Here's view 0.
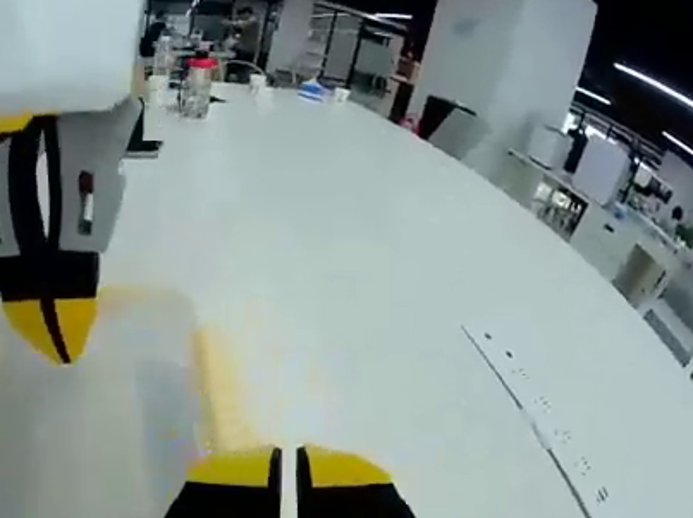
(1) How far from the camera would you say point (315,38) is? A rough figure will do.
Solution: I'd say 5269 millimetres.
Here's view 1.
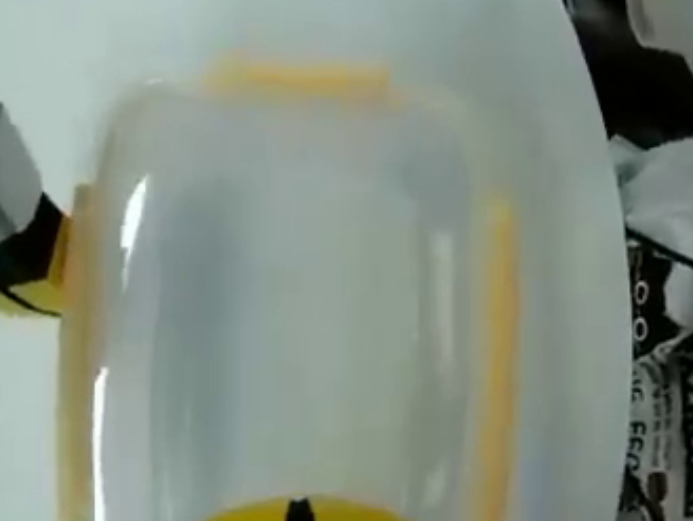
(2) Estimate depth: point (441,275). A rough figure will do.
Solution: 220 millimetres, roughly.
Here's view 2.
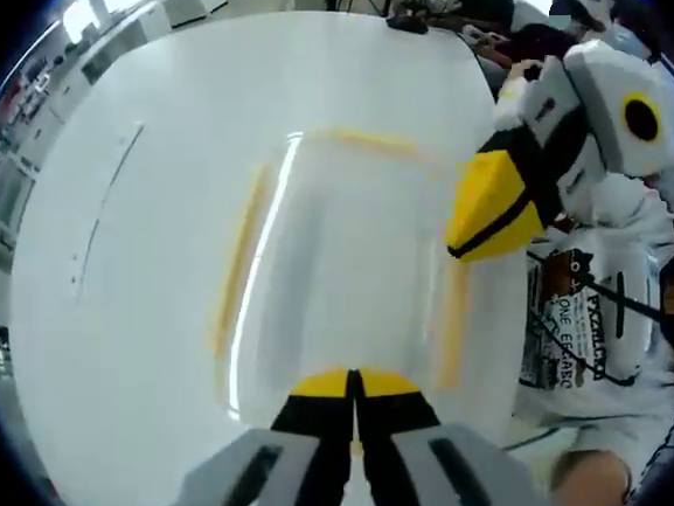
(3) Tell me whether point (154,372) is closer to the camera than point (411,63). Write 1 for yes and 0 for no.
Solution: 1
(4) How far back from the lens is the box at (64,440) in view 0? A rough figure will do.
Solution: Around 169 millimetres.
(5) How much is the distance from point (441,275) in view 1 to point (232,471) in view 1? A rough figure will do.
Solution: I get 139 millimetres.
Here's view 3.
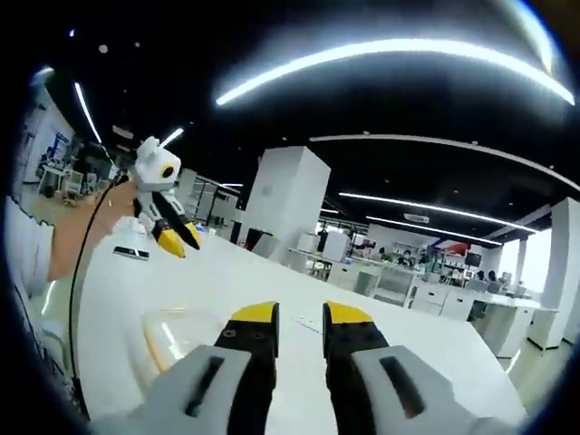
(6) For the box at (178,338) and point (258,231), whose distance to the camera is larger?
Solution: Point (258,231), I'd say.
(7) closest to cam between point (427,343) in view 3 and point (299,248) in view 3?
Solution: Closer: point (427,343) in view 3
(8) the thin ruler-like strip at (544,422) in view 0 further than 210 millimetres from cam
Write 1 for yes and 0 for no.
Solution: 1
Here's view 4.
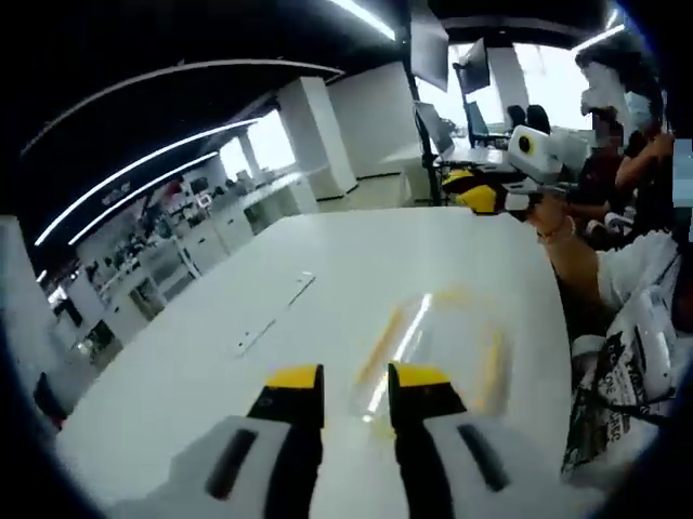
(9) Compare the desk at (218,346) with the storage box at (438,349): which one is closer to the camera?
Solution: The nearer one is the storage box.
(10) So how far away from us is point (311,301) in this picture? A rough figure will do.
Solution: Roughly 510 millimetres from the viewpoint.
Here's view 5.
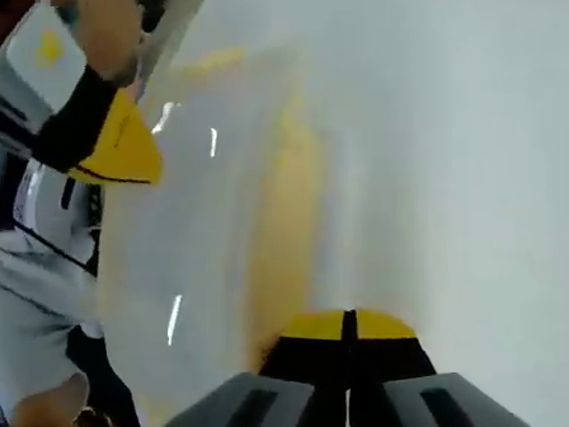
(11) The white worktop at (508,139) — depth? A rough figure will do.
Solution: That's 109 millimetres.
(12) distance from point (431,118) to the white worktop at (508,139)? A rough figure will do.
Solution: About 50 millimetres.
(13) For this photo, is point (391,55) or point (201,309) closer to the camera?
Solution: Pretty sure it's point (391,55).
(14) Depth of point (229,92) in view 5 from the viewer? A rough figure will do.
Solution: Somewhere near 229 millimetres.
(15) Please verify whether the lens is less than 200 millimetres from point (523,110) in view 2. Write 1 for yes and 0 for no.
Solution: 1
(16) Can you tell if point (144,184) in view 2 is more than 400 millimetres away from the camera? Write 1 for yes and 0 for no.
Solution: 0
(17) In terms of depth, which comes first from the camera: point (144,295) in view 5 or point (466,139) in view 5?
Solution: It's point (466,139) in view 5.
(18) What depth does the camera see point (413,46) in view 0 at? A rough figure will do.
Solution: It's roughly 3343 millimetres from the lens.
